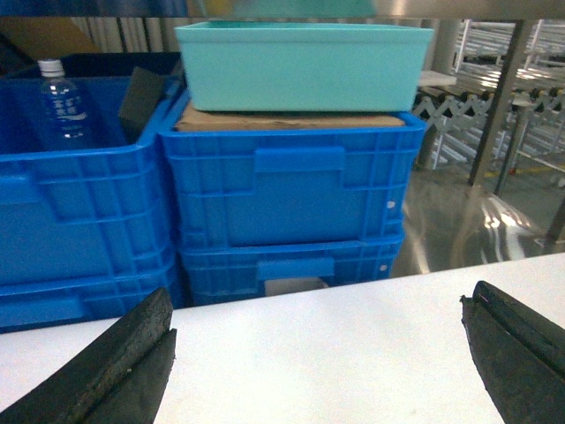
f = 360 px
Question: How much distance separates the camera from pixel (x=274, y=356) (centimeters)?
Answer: Estimated at 39 centimeters.

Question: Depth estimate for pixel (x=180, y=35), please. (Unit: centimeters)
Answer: It's roughly 42 centimeters from the lens.

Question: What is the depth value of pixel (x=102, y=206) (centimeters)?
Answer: 37 centimeters.

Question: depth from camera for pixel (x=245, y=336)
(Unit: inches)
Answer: 16 inches.

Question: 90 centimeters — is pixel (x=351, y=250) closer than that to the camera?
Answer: yep

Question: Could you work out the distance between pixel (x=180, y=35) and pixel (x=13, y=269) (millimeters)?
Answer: 326 millimeters or so.

